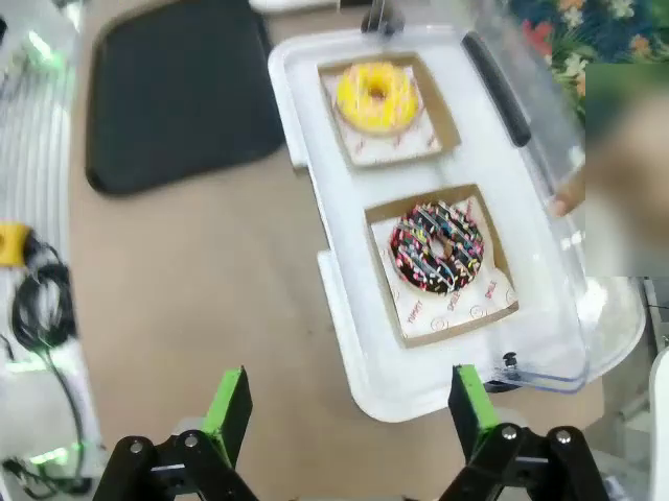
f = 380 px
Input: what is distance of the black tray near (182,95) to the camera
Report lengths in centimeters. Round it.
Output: 42cm
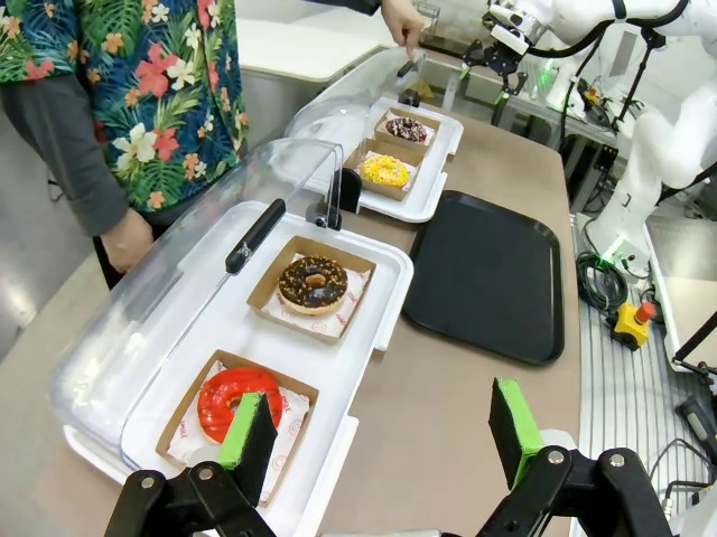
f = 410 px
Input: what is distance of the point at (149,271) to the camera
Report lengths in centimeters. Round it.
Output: 35cm
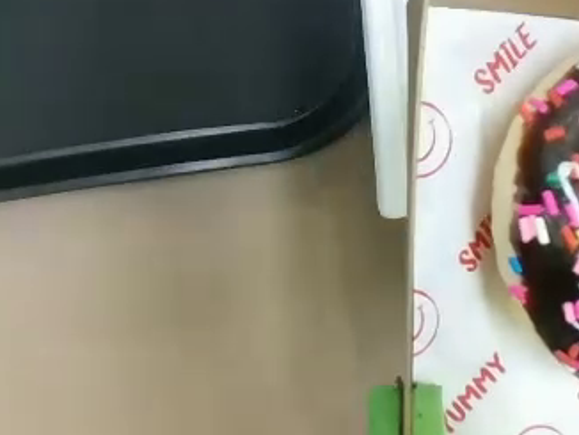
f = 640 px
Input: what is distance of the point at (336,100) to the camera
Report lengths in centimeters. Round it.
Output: 27cm
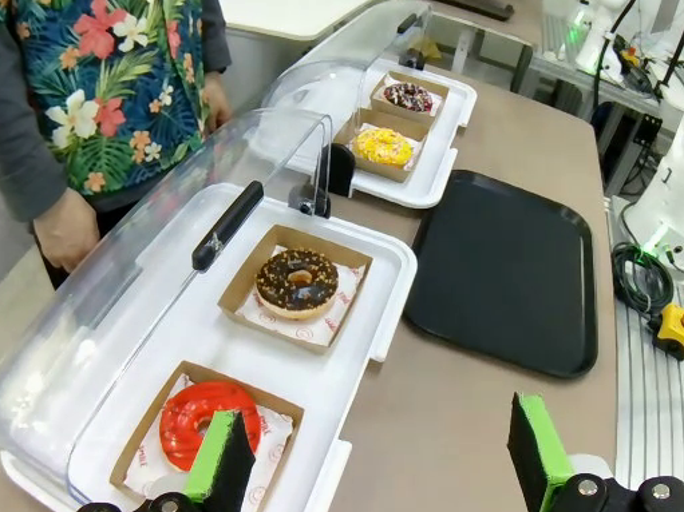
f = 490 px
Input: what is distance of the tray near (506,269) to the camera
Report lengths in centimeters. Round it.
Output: 64cm
